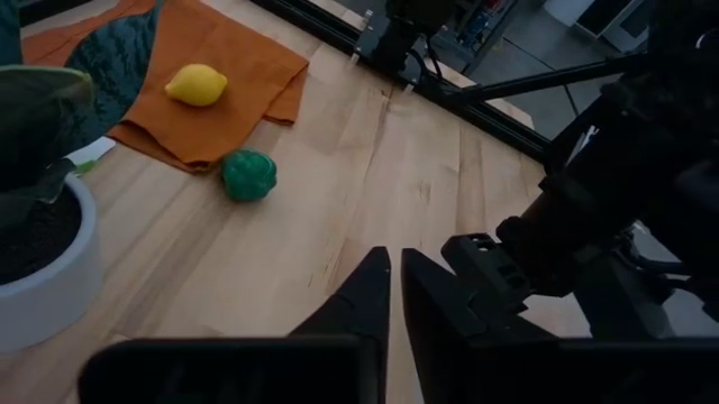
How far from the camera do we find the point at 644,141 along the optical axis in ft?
0.67

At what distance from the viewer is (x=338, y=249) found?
36.7 centimetres

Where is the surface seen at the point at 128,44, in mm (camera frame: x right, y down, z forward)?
(-99, -69, 153)

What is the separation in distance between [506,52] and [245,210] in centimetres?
380.9

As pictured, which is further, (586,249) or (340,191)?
(340,191)

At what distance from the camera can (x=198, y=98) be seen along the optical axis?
1.249ft

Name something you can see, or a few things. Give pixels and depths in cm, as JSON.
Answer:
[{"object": "white pot", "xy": [33, 258], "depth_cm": 18.9}, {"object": "yellow lemon", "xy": [198, 83], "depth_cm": 37.6}]

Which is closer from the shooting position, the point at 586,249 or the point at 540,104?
the point at 586,249

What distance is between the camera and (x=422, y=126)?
1.938 ft

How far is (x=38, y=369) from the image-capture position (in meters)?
0.22

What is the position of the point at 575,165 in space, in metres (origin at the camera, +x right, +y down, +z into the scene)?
(0.142, -0.027, 0.240)

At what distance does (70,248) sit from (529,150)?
0.70m

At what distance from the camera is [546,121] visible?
2.99m

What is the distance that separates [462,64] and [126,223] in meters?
2.95

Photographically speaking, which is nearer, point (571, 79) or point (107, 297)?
point (107, 297)

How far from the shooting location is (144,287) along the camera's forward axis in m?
0.27

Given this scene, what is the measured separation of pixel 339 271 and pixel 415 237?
114mm

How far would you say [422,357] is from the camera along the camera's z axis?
3.24 inches
